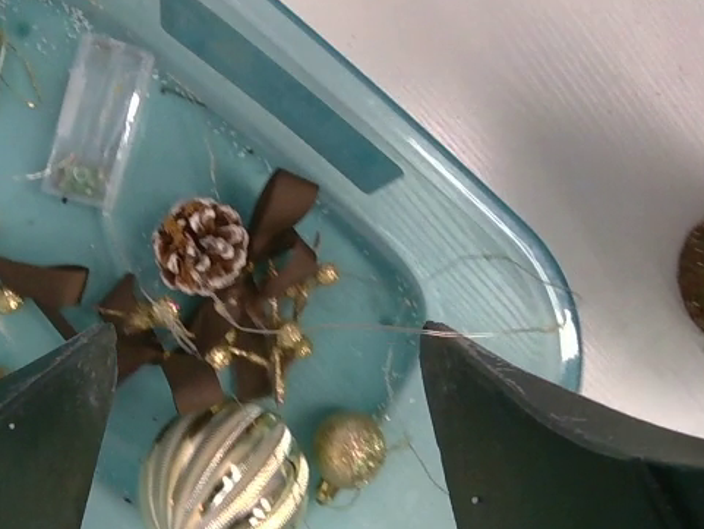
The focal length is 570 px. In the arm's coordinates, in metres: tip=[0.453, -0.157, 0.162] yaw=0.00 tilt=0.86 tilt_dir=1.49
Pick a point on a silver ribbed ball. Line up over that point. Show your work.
Silver ribbed ball: pixel (226, 471)
Spot straight below the gripper: (244, 296)
Offset right in the picture ≈ -0.010 m
Offset up in the picture ≈ -0.069 m
Picture right, in the arm's axes = (cos(yaw), sin(yaw)) = (cos(0.00), sin(0.00)) = (1.000, 0.000)
Picture up, in the arm's axes = (-sin(yaw), cos(yaw)) = (0.000, 1.000)
Move = offset right × picture right + offset up × picture up = -0.010 × (1.000, 0.000) + (-0.069) × (0.000, 1.000) = (-0.010, -0.069) m
New position = tip + move = (0.453, -0.157) + (-0.010, -0.069) = (0.443, -0.226) m
Length of the move = √((-0.010)² + (-0.069)²) = 0.070 m
Lined up already (within 0.02 m)? 0.070 ≥ 0.02, so no
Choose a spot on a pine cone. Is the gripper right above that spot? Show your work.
Pine cone: pixel (202, 239)
Spot straight below the gripper: (244, 296)
Offset right in the picture ≈ -0.019 m
Offset up in the picture ≈ 0.027 m
Picture right, in the arm's axes = (cos(yaw), sin(yaw)) = (cos(0.00), sin(0.00)) = (1.000, 0.000)
Picture up, in the arm's axes = (-sin(yaw), cos(yaw)) = (0.000, 1.000)
Move = offset right × picture right + offset up × picture up = -0.019 × (1.000, 0.000) + 0.027 × (0.000, 1.000) = (-0.019, 0.027) m
New position = tip + move = (0.453, -0.157) + (-0.019, 0.027) = (0.434, -0.130) m
Length of the move = √((-0.019)² + 0.027²) = 0.033 m
Lined up (within 0.02 m)? 0.033 ≥ 0.02, so no
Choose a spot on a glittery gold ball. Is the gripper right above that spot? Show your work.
Glittery gold ball: pixel (349, 438)
Spot straight below the gripper: (244, 296)
Offset right in the picture ≈ 0.051 m
Offset up in the picture ≈ -0.071 m
Picture right, in the arm's axes = (cos(yaw), sin(yaw)) = (cos(0.00), sin(0.00)) = (1.000, 0.000)
Picture up, in the arm's axes = (-sin(yaw), cos(yaw)) = (0.000, 1.000)
Move = offset right × picture right + offset up × picture up = 0.051 × (1.000, 0.000) + (-0.071) × (0.000, 1.000) = (0.051, -0.071) m
New position = tip + move = (0.453, -0.157) + (0.051, -0.071) = (0.504, -0.228) m
Length of the move = √(0.051² + (-0.071)²) = 0.087 m
Lined up (within 0.02 m)? 0.087 ≥ 0.02, so no
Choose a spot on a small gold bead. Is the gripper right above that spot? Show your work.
Small gold bead: pixel (8, 302)
Spot straight below the gripper: (244, 296)
Offset right in the picture ≈ -0.114 m
Offset up in the picture ≈ -0.002 m
Picture right, in the arm's axes = (cos(yaw), sin(yaw)) = (cos(0.00), sin(0.00)) = (1.000, 0.000)
Picture up, in the arm's axes = (-sin(yaw), cos(yaw)) = (0.000, 1.000)
Move = offset right × picture right + offset up × picture up = -0.114 × (1.000, 0.000) + (-0.002) × (0.000, 1.000) = (-0.114, -0.002) m
New position = tip + move = (0.453, -0.157) + (-0.114, -0.002) = (0.339, -0.159) m
Length of the move = √((-0.114)² + (-0.002)²) = 0.114 m
Lined up (within 0.02 m)? 0.114 ≥ 0.02, so no
